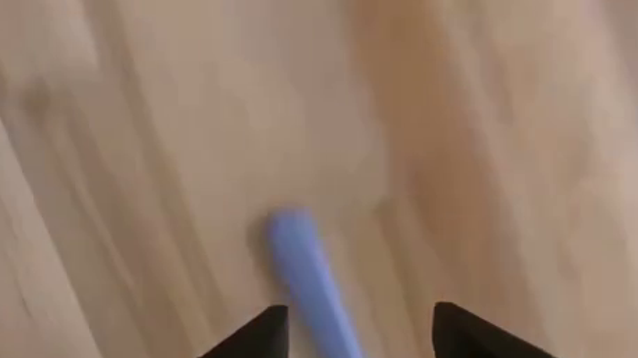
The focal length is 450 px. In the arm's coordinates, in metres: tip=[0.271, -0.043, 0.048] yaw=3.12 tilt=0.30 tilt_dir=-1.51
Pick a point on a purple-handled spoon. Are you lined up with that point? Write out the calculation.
Purple-handled spoon: pixel (319, 322)
Where the gripper would land: (352, 283)
Error right in the image ≈ -0.013 m
Error up in the image ≈ -0.015 m
Image right, in the arm's axes = (cos(yaw), sin(yaw)) = (cos(3.12), sin(3.12)) = (-1.000, 0.022)
Image up, in the arm's axes = (-sin(yaw), cos(yaw)) = (-0.022, -1.000)
Move = error right * image right + error up * image up = -0.013 * (-1.000, 0.022) + (-0.015) * (-0.022, -1.000) = (0.013, 0.015) m
Goal = tip + move = (0.271, -0.043) + (0.013, 0.015) = (0.284, -0.028) m
Length of the move = sqrt(0.013^2 + 0.015^2) = 0.01985 m
Lined up (within 0.02 m)? 0.01985 < 0.02, so yes
